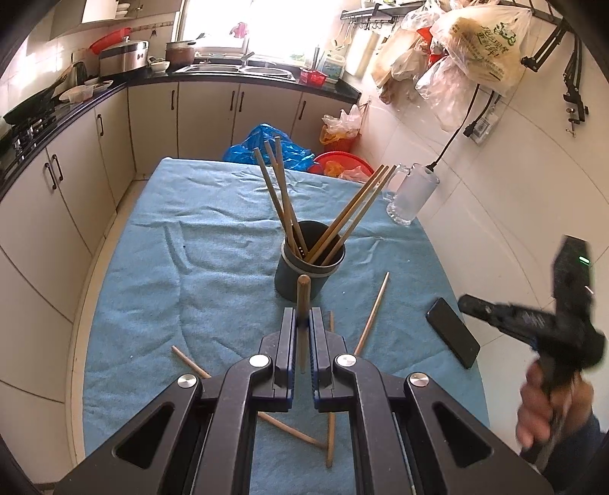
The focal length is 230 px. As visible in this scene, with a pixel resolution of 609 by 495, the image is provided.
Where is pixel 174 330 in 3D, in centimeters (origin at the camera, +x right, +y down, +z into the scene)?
(-17.4, 10.4, 27.2)

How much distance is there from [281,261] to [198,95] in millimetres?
1299

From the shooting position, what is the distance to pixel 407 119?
792mm

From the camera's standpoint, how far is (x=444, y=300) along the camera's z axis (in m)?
0.436

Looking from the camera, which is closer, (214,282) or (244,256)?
(214,282)

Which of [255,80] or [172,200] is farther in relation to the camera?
[255,80]

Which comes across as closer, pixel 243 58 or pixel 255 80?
pixel 255 80

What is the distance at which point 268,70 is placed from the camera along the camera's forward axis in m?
1.208

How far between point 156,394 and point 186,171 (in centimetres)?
46.1

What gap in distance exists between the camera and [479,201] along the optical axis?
52.1 centimetres

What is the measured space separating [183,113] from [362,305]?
1433mm

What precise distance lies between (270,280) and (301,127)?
1.269 meters

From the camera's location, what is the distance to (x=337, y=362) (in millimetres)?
75

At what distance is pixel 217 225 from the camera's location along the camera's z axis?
399 millimetres

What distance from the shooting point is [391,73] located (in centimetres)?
69.0

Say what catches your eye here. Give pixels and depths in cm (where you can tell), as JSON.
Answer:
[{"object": "black phone", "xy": [453, 337], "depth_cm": 38.2}, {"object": "glass mug", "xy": [411, 194]}, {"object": "wooden chopstick", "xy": [303, 293], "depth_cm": 12.8}, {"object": "blue cloth", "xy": [190, 267], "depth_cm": 33.8}]

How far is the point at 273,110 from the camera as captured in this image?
120.2 cm

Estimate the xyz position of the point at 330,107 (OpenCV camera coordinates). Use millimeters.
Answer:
(172, -897, 1224)
